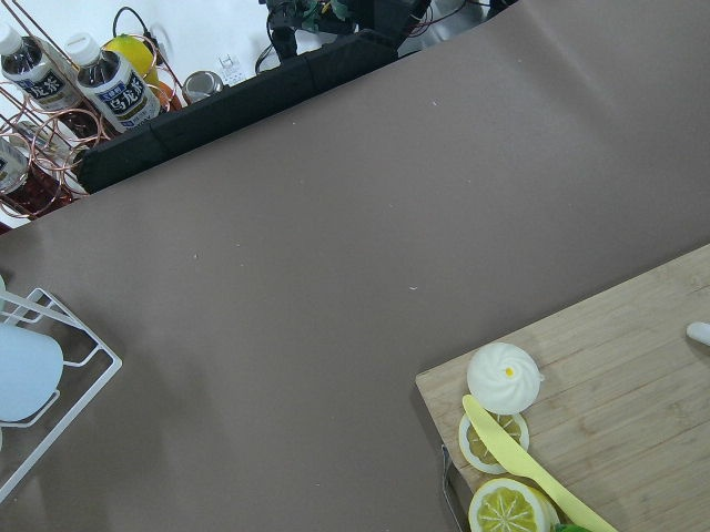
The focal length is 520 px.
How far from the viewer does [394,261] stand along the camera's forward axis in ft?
1.707

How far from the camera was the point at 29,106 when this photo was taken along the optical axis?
0.707 m

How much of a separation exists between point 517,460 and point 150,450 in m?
0.330

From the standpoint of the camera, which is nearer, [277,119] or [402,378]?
[402,378]

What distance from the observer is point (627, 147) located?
533 millimetres

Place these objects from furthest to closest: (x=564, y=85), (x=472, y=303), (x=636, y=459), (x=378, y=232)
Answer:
(x=564, y=85) > (x=378, y=232) > (x=472, y=303) > (x=636, y=459)

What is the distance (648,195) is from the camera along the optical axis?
0.512 metres

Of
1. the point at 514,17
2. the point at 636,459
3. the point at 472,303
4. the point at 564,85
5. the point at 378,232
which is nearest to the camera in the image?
the point at 636,459

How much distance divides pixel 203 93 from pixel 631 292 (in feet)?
2.001

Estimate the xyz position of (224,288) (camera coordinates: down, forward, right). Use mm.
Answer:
(20, 532, -135)

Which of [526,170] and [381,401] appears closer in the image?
[381,401]

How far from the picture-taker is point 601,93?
0.559 metres

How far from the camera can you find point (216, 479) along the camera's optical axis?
0.466m

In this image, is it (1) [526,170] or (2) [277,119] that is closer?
(1) [526,170]

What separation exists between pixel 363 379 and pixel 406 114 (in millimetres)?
298

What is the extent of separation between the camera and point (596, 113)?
55.1 centimetres

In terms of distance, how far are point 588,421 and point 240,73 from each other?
673 mm

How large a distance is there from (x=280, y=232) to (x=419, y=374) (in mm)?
209

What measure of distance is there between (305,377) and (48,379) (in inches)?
8.48

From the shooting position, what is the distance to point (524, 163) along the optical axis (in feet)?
1.775

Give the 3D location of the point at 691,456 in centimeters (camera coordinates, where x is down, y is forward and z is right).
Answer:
(15.1, 41.4, 27.1)

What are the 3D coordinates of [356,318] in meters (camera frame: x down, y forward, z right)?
(0.048, 0.504, 0.001)

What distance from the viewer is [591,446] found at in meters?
0.425
